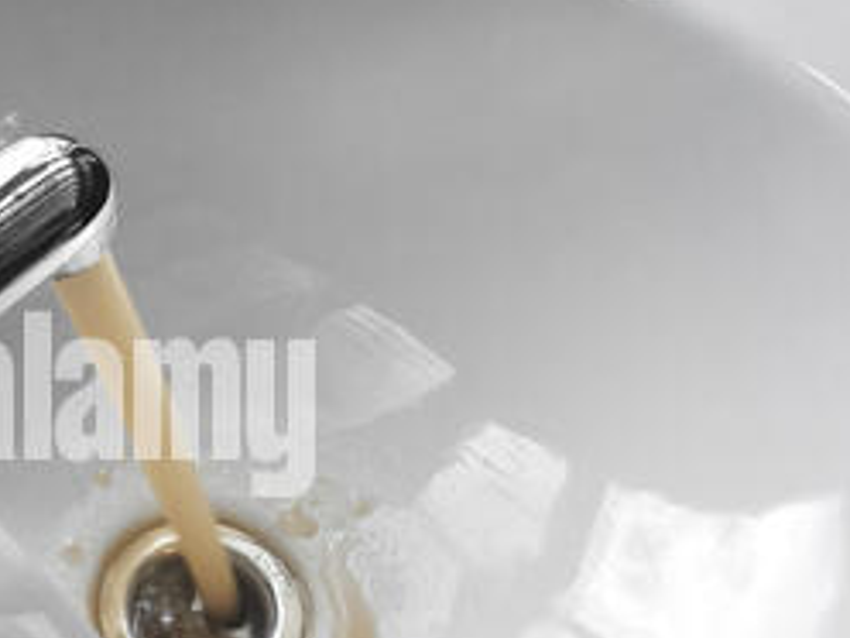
Prompt: Quick one: depth of the metal drain ring?
(1) 68.3 cm
(2) 142.4 cm
(3) 618.9 cm
(4) 296.8 cm
Response: 1

